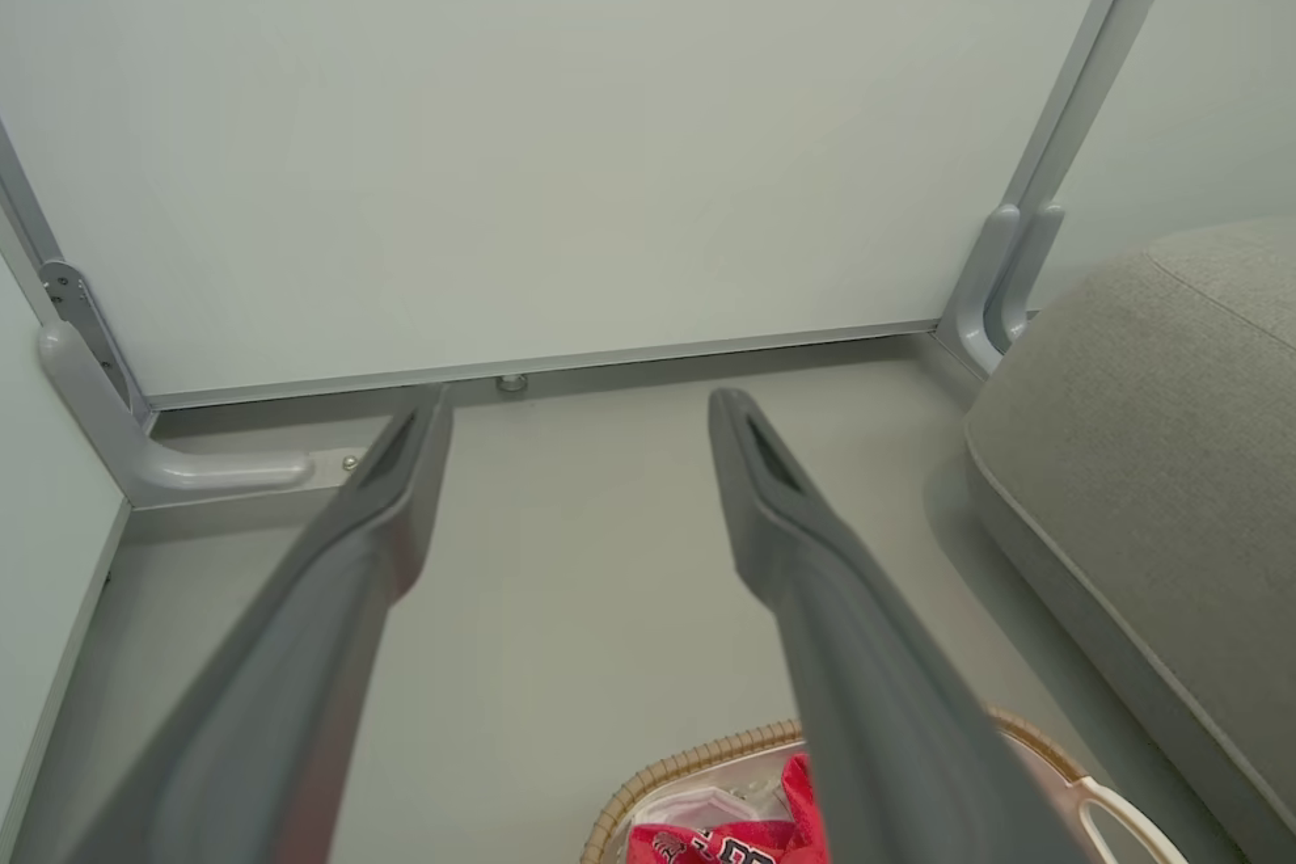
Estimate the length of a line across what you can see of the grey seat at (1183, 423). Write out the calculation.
Real size ≈ 39.0 cm
Edges: (1183, 235), (1183, 772)
Size in the image = 772 - 235 = 537 px
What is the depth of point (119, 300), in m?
0.576
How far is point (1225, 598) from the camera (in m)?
0.382
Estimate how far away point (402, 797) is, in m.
0.461
